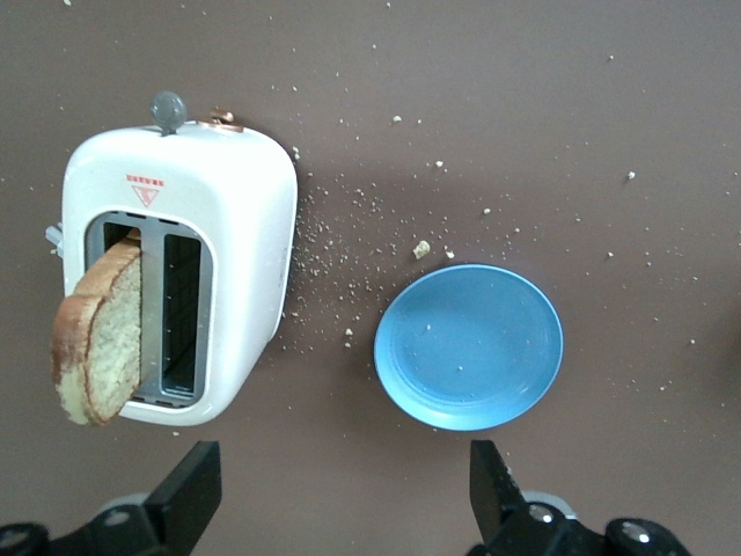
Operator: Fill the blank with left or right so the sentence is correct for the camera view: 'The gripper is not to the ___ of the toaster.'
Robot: left
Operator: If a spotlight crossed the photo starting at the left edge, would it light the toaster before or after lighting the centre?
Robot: before
